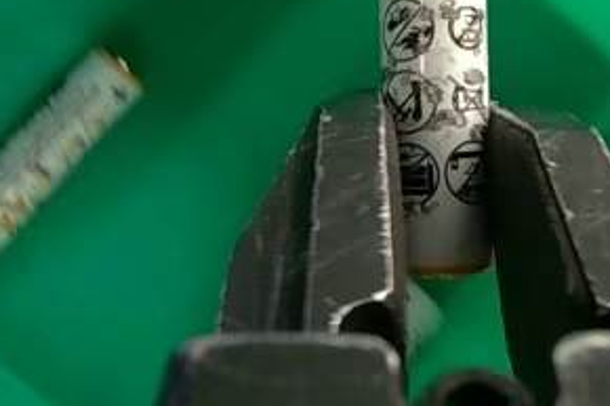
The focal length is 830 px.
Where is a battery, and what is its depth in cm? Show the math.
Position in the image: (99, 89)
Opposite edges: (15, 133), (64, 177)
Size in pixels = √((64 − 15)² + (177 − 133)²) = 66 px
True size ≈ 1.3 cm
Distance from the camera = focal length × true size / size in pixels = 830 × 1.3 / 66 = 16.3 cm
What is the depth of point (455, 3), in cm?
10.4
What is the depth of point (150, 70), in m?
0.180
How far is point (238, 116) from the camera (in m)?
0.180
